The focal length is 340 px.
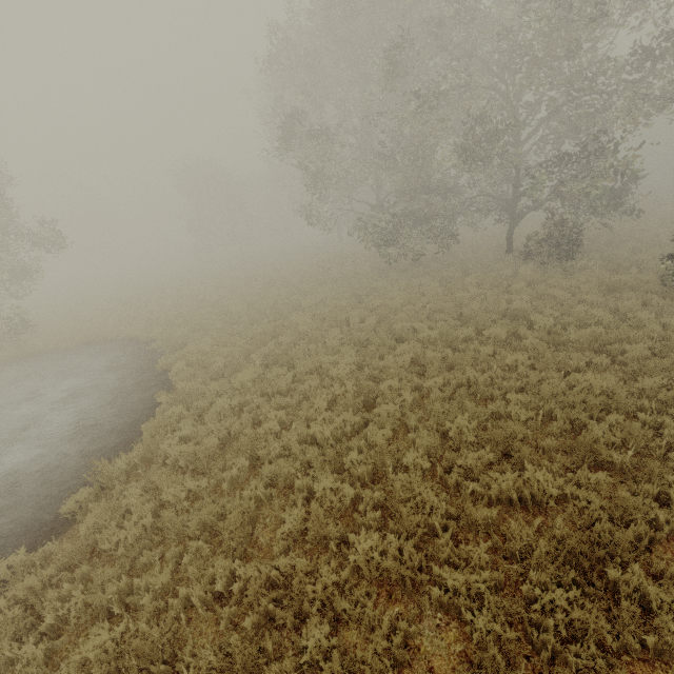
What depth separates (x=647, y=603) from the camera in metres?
3.84

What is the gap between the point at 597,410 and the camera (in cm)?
655

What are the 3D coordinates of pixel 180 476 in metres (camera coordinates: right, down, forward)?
(-3.14, 2.80, 6.76)

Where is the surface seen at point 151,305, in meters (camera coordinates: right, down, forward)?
(-12.57, -2.10, 22.78)

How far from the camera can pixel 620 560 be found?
4.14 meters

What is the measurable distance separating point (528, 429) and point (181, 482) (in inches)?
275

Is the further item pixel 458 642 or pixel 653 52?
pixel 653 52

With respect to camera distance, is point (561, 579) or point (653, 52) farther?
point (653, 52)

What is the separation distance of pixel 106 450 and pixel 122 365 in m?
6.62

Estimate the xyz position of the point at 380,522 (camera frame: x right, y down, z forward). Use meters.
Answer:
(0.68, 2.90, 5.27)

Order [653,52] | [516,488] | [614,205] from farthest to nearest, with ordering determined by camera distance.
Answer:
[614,205], [653,52], [516,488]

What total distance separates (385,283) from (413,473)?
1408cm

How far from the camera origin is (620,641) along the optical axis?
11.5ft

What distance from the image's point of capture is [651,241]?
16984 millimetres

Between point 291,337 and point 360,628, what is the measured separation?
30.9ft

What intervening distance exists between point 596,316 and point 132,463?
13006mm

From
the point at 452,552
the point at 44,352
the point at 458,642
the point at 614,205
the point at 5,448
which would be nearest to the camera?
the point at 458,642

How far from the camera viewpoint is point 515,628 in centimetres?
389

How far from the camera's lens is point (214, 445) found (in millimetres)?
7359

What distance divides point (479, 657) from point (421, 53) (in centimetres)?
1952

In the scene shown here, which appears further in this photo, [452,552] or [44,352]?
[44,352]

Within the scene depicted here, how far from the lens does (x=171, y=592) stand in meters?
4.87
